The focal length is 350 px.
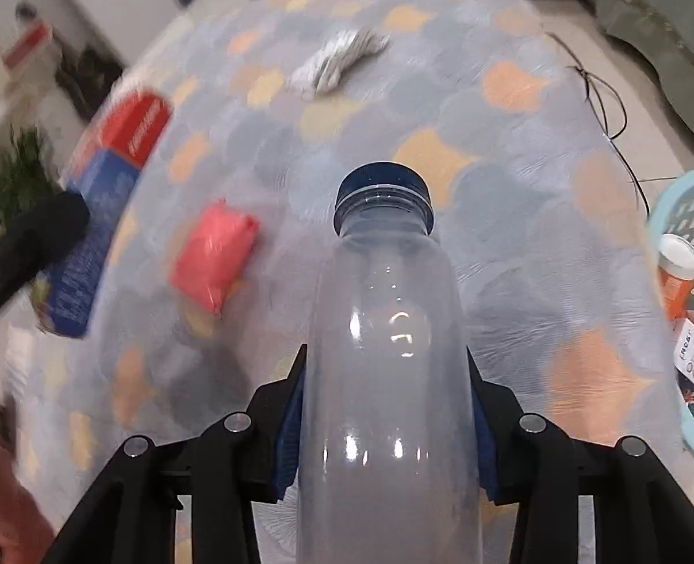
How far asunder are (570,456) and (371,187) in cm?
10.9

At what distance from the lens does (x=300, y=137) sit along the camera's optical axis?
237 mm

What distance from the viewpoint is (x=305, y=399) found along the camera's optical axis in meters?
0.090

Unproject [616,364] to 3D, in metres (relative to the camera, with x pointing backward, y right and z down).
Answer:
(-0.117, 0.114, 0.037)

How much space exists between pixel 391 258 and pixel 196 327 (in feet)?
0.488

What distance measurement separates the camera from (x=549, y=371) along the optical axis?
0.128 m

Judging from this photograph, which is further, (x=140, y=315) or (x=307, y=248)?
(x=140, y=315)

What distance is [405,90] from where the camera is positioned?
0.730 feet

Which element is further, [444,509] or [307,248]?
[307,248]

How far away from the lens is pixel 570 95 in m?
0.176

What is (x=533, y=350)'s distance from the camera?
0.441 feet

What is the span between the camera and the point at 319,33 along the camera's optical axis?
302mm

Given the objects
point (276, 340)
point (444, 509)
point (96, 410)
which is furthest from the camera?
point (96, 410)

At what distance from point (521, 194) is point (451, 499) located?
0.497ft

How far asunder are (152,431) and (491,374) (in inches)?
7.85

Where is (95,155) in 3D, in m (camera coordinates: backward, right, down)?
(-0.095, -0.090, -0.043)

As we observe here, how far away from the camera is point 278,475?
6.9 cm

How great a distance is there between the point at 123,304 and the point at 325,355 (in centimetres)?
22.5

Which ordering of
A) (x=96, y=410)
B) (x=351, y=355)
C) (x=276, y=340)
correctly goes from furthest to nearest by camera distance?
(x=96, y=410)
(x=276, y=340)
(x=351, y=355)

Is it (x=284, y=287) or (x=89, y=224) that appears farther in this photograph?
(x=284, y=287)

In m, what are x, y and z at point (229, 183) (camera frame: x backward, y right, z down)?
(-0.244, -0.087, -0.071)

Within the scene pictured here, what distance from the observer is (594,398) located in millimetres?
116
